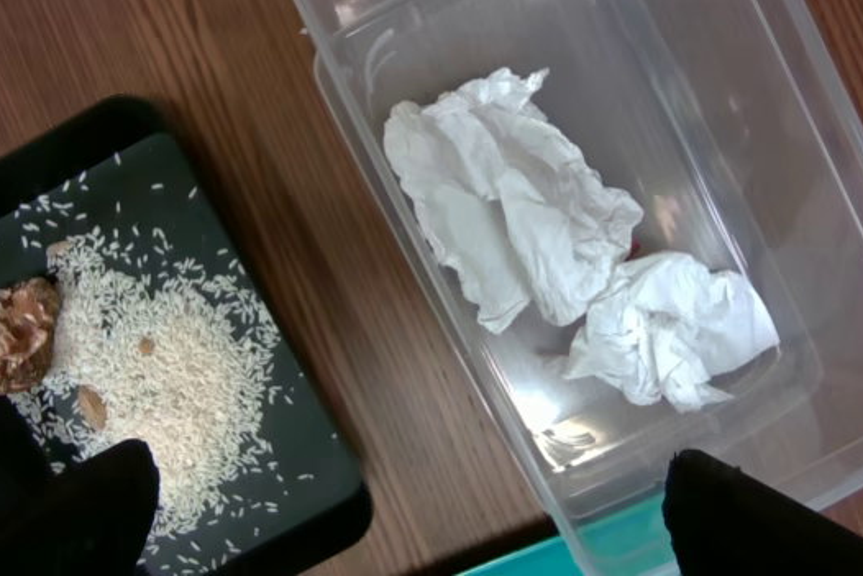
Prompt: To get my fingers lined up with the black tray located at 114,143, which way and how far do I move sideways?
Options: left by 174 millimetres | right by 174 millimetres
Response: left by 174 millimetres

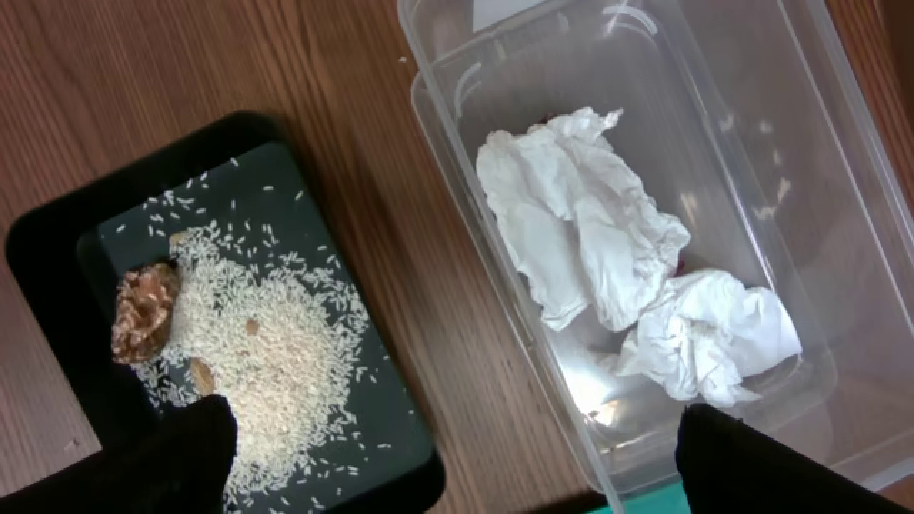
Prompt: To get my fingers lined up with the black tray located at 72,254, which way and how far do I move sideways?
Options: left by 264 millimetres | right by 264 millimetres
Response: left by 264 millimetres

